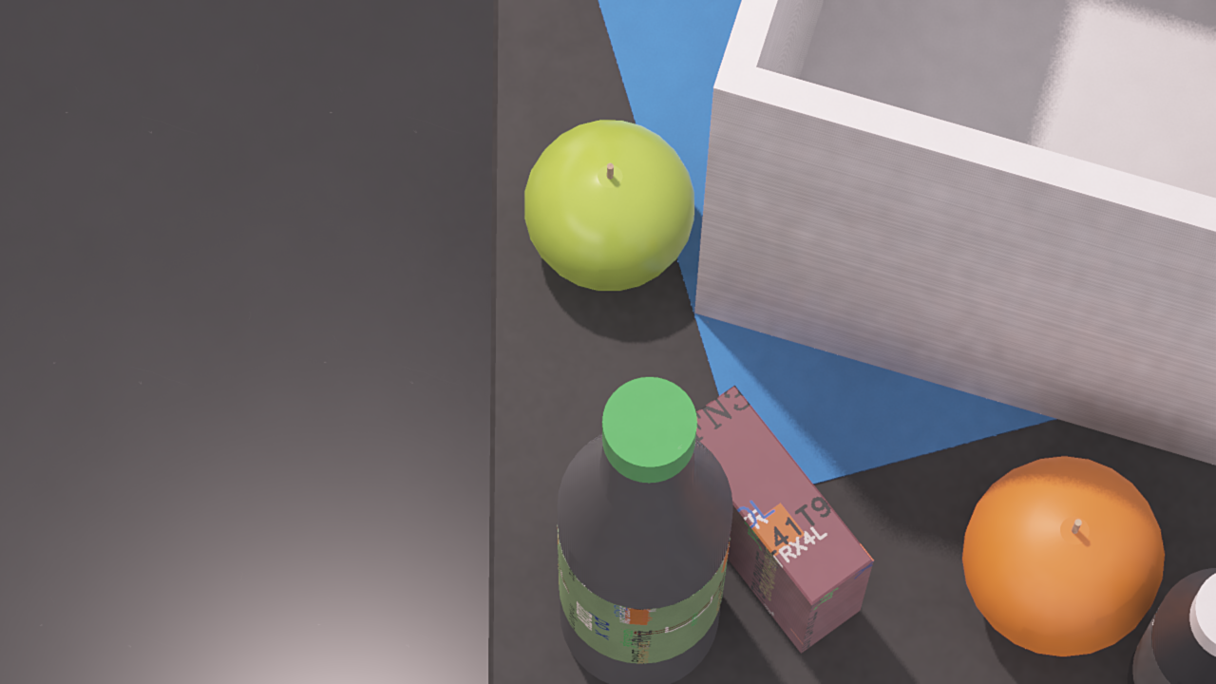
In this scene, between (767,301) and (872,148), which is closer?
(872,148)

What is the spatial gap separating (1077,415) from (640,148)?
195 mm

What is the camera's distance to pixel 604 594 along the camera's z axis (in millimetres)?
1261

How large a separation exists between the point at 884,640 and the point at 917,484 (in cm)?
6.3

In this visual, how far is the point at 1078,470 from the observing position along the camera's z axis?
4.402ft

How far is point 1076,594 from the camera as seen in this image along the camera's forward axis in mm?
1324

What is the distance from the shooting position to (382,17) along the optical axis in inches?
91.22

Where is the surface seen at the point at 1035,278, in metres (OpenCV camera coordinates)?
(0.149, -0.022, 1.285)

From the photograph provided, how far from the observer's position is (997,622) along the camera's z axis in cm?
134.5

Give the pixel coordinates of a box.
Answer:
[783,526]

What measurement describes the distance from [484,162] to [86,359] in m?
0.27

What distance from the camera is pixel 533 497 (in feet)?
4.59

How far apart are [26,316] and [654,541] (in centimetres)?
109.5

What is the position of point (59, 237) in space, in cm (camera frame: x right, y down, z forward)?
(-33.8, -6.5, 226.7)

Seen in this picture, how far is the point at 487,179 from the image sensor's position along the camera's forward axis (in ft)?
7.48

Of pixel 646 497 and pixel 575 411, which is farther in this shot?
pixel 575 411

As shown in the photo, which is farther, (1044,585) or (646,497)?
(1044,585)

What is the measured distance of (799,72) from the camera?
1445 mm
